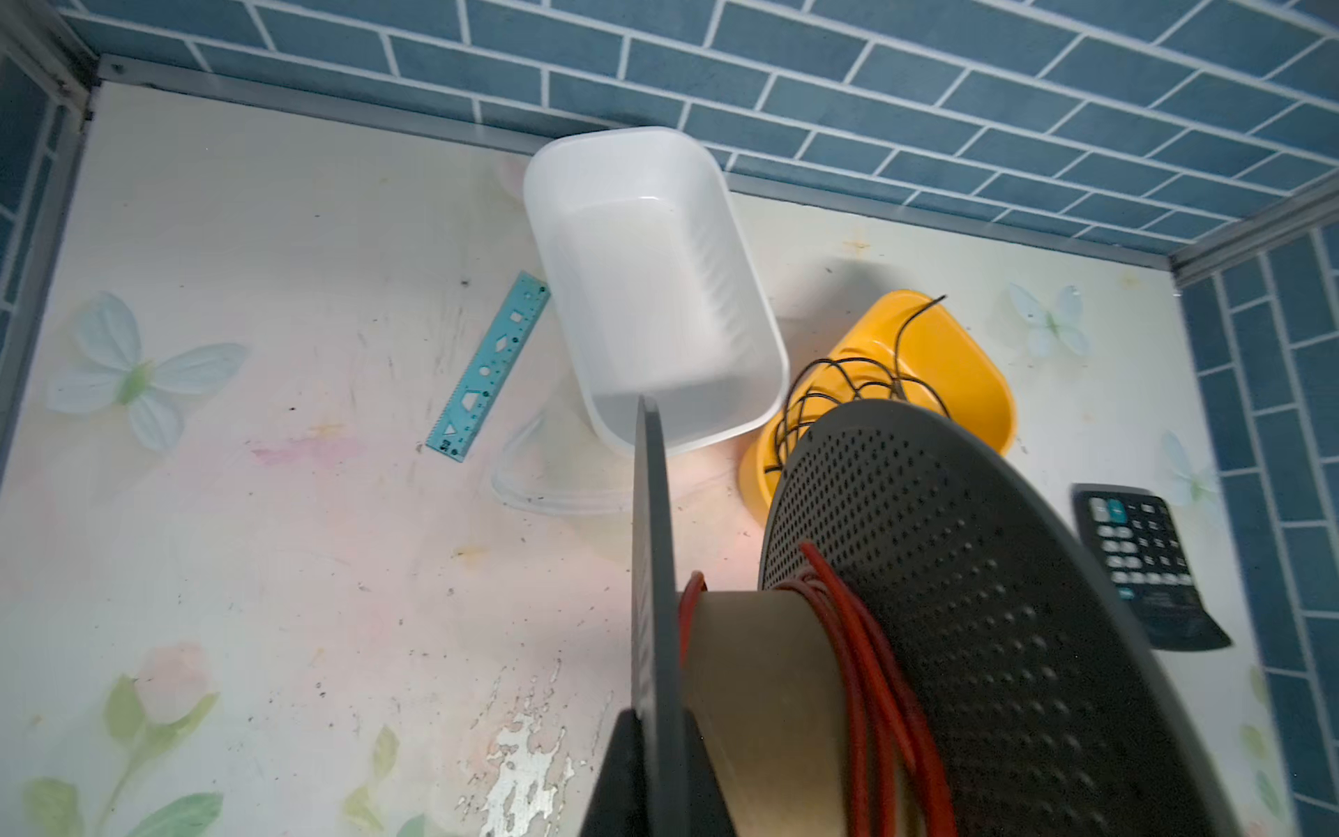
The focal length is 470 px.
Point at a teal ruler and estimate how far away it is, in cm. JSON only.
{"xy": [453, 434], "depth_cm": 36.8}
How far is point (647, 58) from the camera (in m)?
0.385
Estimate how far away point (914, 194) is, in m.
0.526
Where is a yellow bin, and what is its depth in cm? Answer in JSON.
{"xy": [946, 358], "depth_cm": 43.7}
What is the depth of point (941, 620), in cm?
9.5
